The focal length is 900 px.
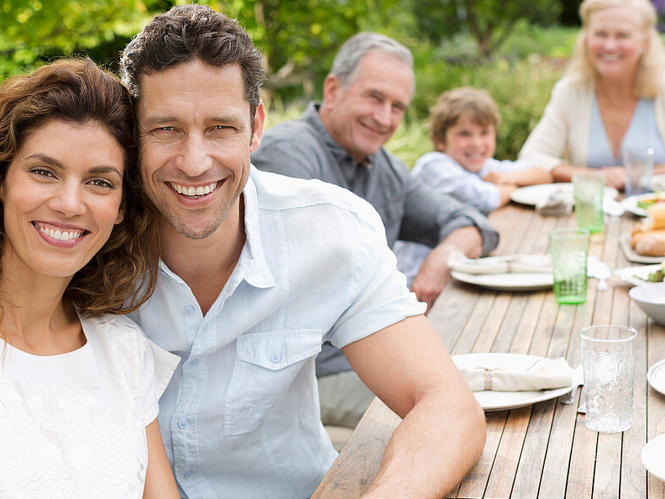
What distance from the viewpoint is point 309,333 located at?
2.07 metres

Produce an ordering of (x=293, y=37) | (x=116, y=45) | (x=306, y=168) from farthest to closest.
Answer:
(x=116, y=45)
(x=293, y=37)
(x=306, y=168)

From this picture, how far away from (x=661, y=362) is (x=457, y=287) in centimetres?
97

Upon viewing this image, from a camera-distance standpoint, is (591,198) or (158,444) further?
(591,198)

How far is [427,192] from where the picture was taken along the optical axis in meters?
3.81

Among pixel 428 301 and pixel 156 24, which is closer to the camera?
pixel 156 24

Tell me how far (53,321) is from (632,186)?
120 inches

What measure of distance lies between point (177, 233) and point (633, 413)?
1088 millimetres

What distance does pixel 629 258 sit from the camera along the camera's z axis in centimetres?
326

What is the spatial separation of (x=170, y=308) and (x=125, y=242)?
0.60 ft

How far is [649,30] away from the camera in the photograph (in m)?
4.79

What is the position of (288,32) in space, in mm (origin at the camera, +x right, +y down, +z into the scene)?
(-364, -1793, 7405)

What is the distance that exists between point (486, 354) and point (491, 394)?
0.78 feet

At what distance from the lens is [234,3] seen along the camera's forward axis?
7084 millimetres

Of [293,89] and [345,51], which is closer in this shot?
[345,51]

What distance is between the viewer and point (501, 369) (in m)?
2.13

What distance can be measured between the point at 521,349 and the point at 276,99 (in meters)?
5.80

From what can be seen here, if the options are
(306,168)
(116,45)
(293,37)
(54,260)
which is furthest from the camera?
(116,45)

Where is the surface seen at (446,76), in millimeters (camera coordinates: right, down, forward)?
(1100, -1678, 8730)

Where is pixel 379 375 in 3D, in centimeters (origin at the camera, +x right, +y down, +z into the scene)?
(10, 28, 202)

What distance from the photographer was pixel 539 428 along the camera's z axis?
1977mm

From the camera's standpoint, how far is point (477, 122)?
14.9 ft

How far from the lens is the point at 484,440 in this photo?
187 cm
